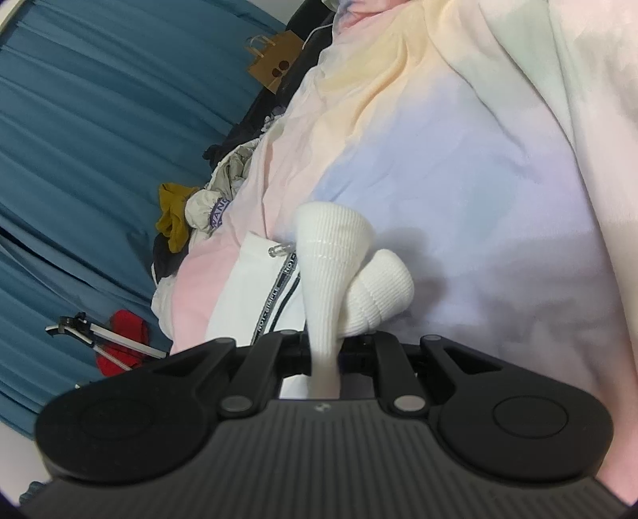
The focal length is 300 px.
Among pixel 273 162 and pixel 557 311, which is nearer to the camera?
pixel 557 311

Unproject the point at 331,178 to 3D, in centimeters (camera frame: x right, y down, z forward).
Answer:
(0.6, -7.1, 28.8)

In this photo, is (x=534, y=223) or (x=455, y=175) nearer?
(x=534, y=223)

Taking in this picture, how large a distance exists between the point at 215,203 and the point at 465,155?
3.038 ft

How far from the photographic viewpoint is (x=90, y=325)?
1.033m

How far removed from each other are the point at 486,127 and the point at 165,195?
127.4 centimetres

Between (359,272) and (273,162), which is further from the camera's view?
(273,162)

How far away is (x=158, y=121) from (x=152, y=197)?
401 millimetres

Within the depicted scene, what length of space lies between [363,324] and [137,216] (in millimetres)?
1551

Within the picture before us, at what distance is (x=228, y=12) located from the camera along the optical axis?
1262mm

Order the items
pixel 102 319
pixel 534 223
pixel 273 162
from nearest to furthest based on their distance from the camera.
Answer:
pixel 534 223 < pixel 273 162 < pixel 102 319

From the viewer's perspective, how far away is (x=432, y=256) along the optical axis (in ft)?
0.544

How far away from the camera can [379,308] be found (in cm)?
10.2

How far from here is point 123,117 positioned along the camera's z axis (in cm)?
116.4

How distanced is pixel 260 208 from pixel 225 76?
1403 millimetres

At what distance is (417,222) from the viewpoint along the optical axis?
0.183 metres

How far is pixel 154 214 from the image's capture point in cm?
133.7

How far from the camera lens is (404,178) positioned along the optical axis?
21.0cm

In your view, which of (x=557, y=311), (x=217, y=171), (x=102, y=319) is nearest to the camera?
(x=557, y=311)

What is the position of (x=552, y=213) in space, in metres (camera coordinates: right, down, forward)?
(0.111, -0.018, 0.113)

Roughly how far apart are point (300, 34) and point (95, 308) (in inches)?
69.12

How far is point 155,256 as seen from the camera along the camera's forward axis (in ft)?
3.883

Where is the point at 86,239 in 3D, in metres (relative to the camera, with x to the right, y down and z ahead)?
(-1.233, -0.059, 1.171)
